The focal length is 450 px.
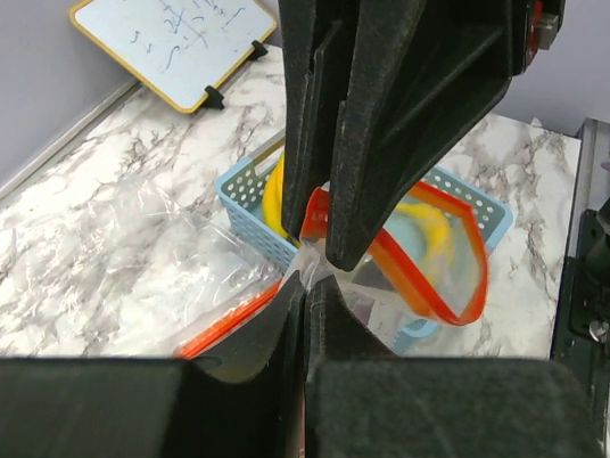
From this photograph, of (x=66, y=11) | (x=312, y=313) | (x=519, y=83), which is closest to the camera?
(x=312, y=313)

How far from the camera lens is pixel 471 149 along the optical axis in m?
0.681

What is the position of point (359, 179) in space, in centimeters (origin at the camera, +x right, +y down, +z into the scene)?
(1.4, -1.3, 11.5)

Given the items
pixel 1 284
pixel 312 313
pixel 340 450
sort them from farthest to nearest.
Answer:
1. pixel 1 284
2. pixel 312 313
3. pixel 340 450

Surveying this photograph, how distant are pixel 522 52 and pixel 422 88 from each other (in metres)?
0.036

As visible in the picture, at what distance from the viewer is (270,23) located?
0.826 m

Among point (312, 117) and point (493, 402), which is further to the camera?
point (312, 117)

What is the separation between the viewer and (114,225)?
59.6cm

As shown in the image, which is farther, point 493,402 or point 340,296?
point 340,296

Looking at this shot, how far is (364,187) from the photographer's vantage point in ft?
0.391

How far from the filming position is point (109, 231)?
0.590m

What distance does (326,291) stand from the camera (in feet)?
0.395

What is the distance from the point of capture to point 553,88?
0.699 m

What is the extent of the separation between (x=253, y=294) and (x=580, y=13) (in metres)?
0.596

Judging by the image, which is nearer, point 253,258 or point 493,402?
point 493,402

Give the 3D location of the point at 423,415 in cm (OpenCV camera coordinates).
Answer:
(0.8, 1.3, 3.0)

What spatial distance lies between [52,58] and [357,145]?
684mm

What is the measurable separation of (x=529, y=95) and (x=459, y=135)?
712mm

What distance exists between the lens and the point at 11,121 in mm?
624

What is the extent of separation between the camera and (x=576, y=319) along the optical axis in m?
0.508

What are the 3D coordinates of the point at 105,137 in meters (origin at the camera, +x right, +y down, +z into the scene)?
(-0.303, -0.140, 0.694)

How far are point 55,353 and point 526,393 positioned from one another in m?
0.560

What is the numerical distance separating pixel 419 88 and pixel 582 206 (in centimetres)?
61.8
